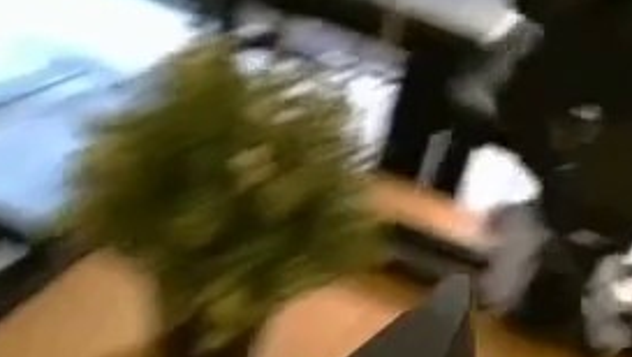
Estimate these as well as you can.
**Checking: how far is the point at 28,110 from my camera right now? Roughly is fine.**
about 257 centimetres

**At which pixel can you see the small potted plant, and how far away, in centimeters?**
223,207, 41 centimetres

